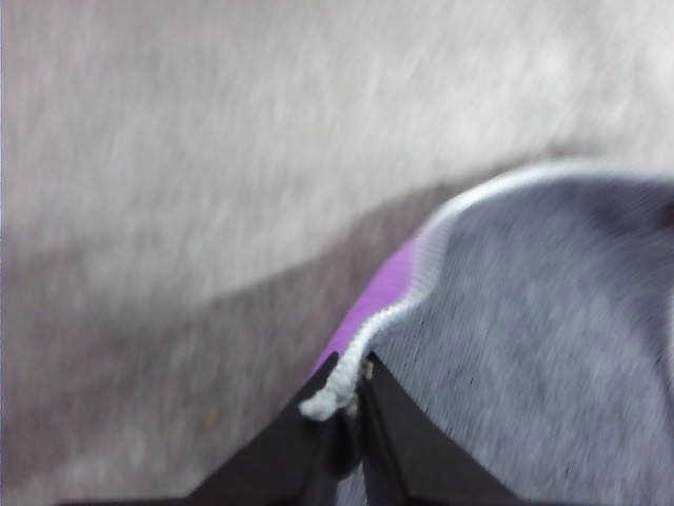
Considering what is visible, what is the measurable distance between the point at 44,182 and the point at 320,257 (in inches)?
2.73

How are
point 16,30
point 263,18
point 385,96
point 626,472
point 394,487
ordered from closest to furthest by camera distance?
point 394,487 → point 16,30 → point 263,18 → point 385,96 → point 626,472

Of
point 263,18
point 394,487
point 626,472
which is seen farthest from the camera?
point 626,472

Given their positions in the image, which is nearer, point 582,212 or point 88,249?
point 88,249

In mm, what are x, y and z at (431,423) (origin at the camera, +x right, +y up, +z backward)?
(15, -32, -88)

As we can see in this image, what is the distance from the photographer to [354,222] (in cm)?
14.9

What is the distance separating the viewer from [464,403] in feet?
0.54

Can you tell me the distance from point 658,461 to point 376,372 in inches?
7.42

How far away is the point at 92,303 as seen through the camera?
103mm

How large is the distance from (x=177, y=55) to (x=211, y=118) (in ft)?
0.06

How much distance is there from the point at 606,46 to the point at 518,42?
9.4cm

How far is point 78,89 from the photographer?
10.8cm

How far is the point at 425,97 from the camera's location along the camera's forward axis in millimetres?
179

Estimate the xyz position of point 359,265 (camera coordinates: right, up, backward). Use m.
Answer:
(0.003, -0.004, -0.147)

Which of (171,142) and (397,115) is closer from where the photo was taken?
(171,142)

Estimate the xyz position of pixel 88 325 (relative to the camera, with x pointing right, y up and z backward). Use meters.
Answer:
(-0.055, -0.015, -0.102)

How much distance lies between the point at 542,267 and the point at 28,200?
17.7 cm

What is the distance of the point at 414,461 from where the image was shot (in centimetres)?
7.6

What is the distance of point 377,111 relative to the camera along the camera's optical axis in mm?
163

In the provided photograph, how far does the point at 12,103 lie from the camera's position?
10.0 cm

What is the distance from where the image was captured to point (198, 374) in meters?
0.11

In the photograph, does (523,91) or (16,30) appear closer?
(16,30)

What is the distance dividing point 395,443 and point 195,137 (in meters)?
0.09
